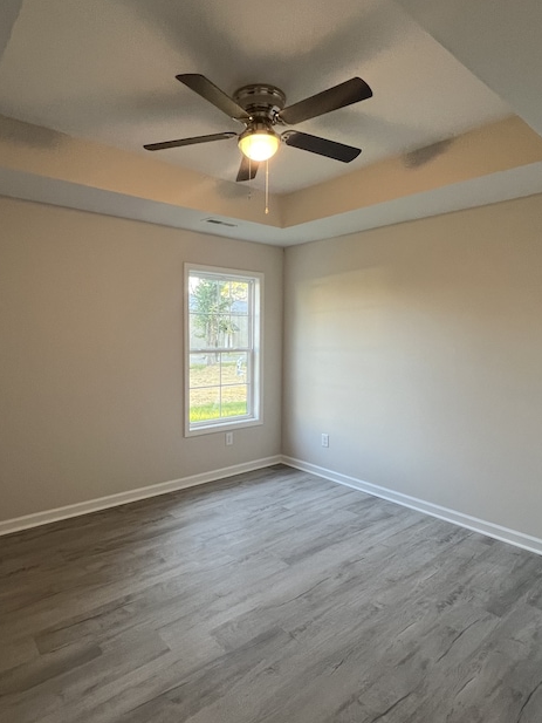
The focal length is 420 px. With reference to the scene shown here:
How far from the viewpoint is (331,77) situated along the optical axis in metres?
2.08

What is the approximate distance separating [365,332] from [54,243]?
2.73 meters

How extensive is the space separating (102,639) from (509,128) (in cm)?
349

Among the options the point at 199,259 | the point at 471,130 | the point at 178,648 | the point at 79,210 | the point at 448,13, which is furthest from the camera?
the point at 199,259

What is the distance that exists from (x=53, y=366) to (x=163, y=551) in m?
1.62

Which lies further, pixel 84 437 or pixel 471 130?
pixel 84 437

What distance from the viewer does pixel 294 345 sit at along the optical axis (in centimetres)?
468

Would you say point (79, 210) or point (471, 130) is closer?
point (471, 130)

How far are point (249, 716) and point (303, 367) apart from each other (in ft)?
10.7

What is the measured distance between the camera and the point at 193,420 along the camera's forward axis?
414 cm

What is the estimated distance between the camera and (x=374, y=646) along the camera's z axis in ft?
6.71

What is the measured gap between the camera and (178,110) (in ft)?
7.64

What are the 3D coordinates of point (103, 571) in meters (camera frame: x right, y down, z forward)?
(-1.04, 1.29, 2.55)

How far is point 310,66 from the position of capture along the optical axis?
1.98 metres

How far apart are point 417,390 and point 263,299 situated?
1.83m

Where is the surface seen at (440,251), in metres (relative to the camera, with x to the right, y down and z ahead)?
(1.33, -0.87, 3.45)

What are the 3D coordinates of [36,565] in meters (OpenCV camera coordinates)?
(-1.49, 1.29, 2.60)

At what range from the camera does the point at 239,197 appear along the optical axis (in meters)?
3.55

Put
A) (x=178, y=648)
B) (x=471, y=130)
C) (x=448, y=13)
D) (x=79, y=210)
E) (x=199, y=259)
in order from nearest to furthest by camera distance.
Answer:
(x=448, y=13), (x=178, y=648), (x=471, y=130), (x=79, y=210), (x=199, y=259)

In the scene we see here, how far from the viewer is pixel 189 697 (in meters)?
1.70

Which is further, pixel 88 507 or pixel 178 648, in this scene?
pixel 88 507

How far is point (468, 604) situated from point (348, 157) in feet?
8.28

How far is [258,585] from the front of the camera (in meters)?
2.47
